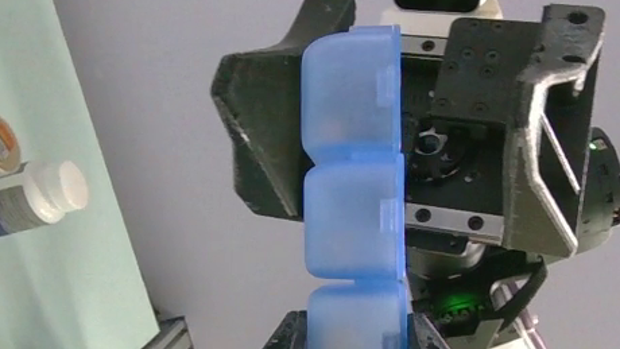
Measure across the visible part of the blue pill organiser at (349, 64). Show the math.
Actual span ≈ 2.2 cm
Edges: (305, 220), (403, 217)
Span in pixels = √((403 − 305)² + (220 − 217)²) = 98 px
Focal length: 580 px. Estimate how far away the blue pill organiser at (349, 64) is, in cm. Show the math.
Distance = focal length × actual span / span in pixels = 580 × 2.2 / 98 = 13.0 cm
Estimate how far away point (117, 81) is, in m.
0.761
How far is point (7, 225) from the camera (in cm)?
44.0
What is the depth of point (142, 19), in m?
0.747
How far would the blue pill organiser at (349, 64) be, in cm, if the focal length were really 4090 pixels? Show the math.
Distance = focal length × actual span / span in pixels = 4090 × 2.2 / 98 = 91.8 cm
